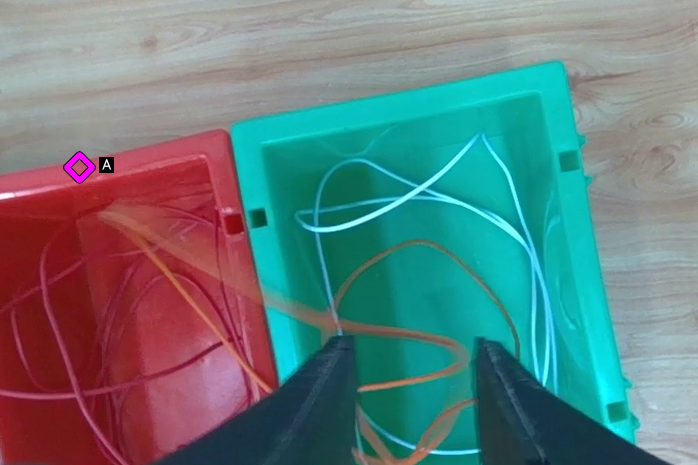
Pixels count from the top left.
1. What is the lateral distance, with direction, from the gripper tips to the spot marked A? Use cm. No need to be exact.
Left by 13 centimeters
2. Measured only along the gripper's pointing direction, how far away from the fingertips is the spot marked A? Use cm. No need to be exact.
Approx. 10 centimeters
